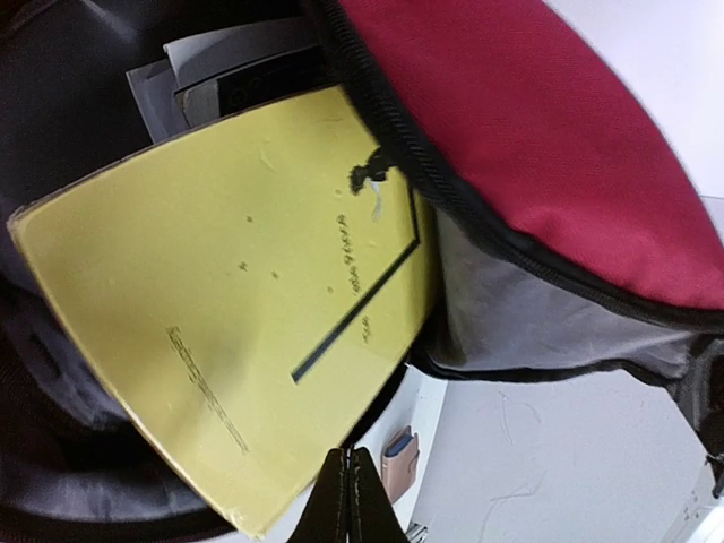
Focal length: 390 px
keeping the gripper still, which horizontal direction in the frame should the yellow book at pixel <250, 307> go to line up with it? Right.
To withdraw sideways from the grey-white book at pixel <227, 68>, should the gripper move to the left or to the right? Right.
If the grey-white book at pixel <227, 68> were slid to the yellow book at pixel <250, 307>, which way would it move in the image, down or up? Down.
